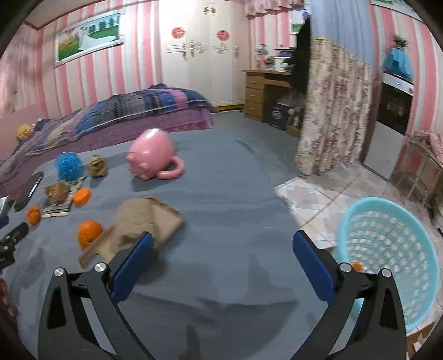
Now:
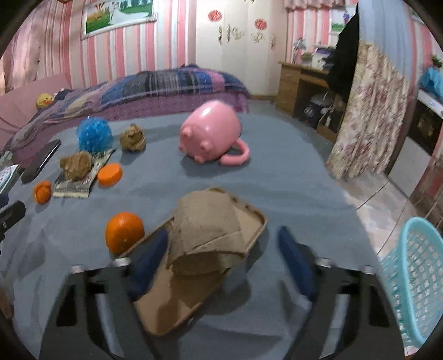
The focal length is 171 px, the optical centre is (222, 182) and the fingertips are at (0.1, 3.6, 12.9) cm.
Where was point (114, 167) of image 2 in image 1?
[84, 191]
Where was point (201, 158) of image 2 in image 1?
[145, 176]
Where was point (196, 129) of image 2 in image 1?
[136, 154]
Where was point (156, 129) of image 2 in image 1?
[116, 156]
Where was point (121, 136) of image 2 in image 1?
[88, 166]
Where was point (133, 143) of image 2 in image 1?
[97, 170]
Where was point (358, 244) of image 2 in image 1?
[273, 229]
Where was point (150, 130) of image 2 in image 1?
[111, 157]
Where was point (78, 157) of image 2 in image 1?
[57, 185]
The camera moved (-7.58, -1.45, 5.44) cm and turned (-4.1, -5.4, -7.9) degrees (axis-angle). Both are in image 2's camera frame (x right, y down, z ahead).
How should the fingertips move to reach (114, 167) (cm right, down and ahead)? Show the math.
Same point in image 1: (84, 191)
Lens distortion: too large to triangulate
Estimated depth: about 21.3 cm
Right of the camera: about -15.6 cm
Down from the camera: about -2.1 cm
Offset = (right, down, depth) - fingertips = (-15.6, -2.1, 21.3) - (0.1, 3.6, 12.9) = (-15.7, -5.7, 8.4) cm
Would the fingertips close on that exact spot? no
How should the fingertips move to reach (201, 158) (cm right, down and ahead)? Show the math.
Same point in image 1: (145, 176)
Lens distortion: too large to triangulate
Estimated depth: about 23.0 cm
Right of the camera = (x - centre x) * depth / focal length = (201 - 222) * 23.0 / 171 = -2.8 cm
Down from the camera = (y - centre y) * depth / focal length = (158 - 182) * 23.0 / 171 = -3.2 cm
Offset = (right, down, depth) - fingertips = (-2.8, -3.2, 23.0) - (0.1, 3.6, 12.9) = (-2.9, -6.8, 10.1) cm
Would the fingertips close on that exact spot? no
